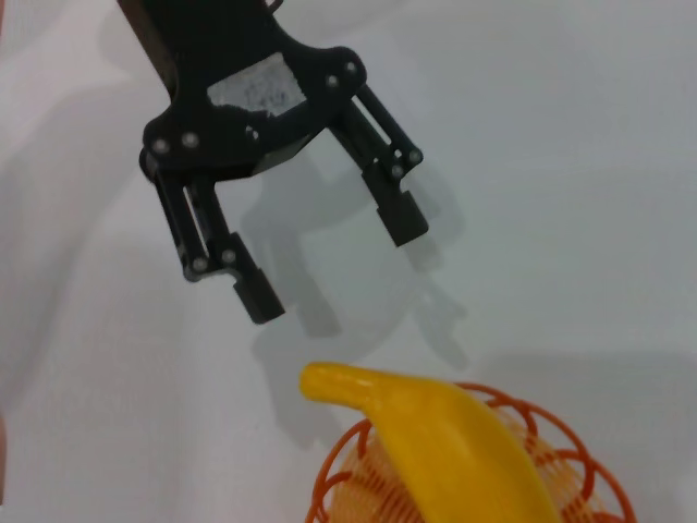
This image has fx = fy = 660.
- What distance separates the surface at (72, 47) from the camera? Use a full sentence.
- In this image, the depth of the surface at (72, 47) is roughly 40 cm.
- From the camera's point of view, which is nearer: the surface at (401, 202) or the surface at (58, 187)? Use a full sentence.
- Of the surface at (401, 202) and the surface at (58, 187), nearest the camera position is the surface at (401, 202).
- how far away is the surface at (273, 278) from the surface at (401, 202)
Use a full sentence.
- The estimated distance from the surface at (273, 278) to the surface at (401, 202) is 10 cm.
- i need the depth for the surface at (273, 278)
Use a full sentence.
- The surface at (273, 278) sits 33 cm from the camera.
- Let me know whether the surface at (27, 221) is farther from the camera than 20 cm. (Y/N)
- Y
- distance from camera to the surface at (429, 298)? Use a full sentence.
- The surface at (429, 298) appears at a camera distance of 32 cm.
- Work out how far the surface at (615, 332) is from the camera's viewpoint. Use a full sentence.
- The z-distance from the camera to the surface at (615, 332) is 31 cm.
